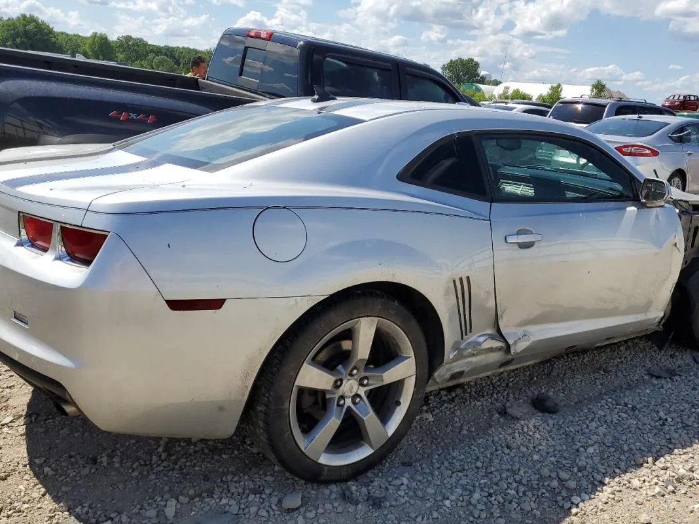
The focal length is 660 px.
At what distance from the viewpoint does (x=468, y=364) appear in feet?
9.90

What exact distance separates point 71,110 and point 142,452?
110 inches

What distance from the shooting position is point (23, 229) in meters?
2.43

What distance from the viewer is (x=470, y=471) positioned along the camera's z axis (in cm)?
290

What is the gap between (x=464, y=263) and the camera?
9.24 feet

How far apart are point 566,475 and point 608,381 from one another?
1.19 metres

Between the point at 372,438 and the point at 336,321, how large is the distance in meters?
0.59

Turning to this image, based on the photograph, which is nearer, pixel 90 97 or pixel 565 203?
pixel 565 203

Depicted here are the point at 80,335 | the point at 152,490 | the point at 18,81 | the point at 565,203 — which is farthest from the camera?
the point at 18,81

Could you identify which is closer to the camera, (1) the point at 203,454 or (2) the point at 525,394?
(1) the point at 203,454

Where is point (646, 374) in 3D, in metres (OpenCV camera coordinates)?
(1.85, 0.70, 4.05)

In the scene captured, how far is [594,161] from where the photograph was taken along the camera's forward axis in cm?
363

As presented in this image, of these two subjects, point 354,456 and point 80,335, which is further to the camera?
point 354,456

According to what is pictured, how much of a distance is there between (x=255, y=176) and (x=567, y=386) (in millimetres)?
2303

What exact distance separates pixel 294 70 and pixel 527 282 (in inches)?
148

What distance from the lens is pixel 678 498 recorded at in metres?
2.82

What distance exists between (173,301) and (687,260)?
339cm

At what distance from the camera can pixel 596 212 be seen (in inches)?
135

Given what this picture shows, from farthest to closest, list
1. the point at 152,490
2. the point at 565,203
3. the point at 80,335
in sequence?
the point at 565,203 > the point at 152,490 > the point at 80,335

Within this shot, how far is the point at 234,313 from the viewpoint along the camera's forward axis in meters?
2.26

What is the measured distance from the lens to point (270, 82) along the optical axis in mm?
6331

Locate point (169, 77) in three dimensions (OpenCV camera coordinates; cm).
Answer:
(-177, -182, 663)

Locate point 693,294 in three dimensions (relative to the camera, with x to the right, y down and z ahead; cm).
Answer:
(218, 20, 412)
